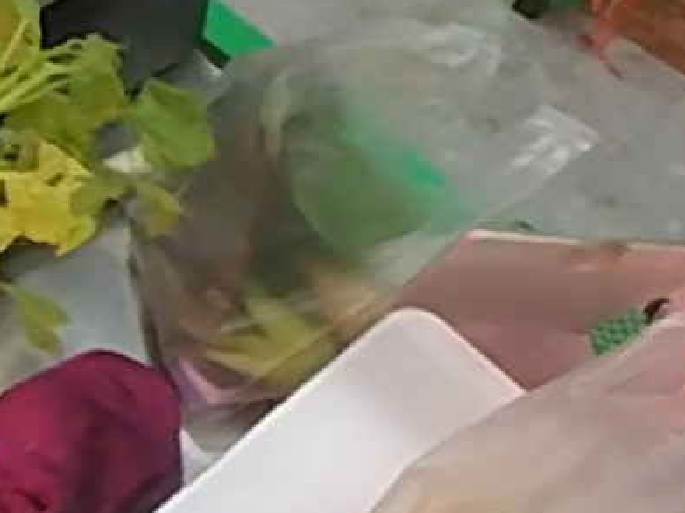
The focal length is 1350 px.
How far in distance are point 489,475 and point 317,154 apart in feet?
1.106

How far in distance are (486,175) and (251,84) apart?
0.142 meters

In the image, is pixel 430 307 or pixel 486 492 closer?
pixel 486 492

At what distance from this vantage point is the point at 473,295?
0.623 meters

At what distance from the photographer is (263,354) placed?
79.2 cm

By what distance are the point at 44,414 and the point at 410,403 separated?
0.869 feet

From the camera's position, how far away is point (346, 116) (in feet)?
2.522

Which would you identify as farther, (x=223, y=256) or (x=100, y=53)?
(x=223, y=256)

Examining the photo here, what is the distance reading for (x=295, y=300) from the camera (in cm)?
78.3

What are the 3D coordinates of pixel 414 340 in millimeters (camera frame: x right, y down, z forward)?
(30, 36, 612)

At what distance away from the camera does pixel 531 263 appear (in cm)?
60.5

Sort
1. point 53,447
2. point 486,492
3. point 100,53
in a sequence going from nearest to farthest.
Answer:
point 486,492 < point 100,53 < point 53,447

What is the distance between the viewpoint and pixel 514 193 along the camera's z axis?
30.83 inches

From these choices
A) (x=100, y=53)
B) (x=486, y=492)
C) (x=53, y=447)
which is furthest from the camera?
(x=53, y=447)

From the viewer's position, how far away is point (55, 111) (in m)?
0.622

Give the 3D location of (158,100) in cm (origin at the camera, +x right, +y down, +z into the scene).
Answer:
(-9.4, -8.0, 68.8)

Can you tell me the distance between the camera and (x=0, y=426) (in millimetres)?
778

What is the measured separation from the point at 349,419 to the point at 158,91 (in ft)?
0.682

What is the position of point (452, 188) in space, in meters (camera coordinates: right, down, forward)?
(0.061, -0.039, 0.778)

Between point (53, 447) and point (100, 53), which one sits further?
point (53, 447)

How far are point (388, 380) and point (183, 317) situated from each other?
23.8 centimetres

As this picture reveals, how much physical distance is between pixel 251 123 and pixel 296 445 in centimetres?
25.5

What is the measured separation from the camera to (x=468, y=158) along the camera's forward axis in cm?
77.8
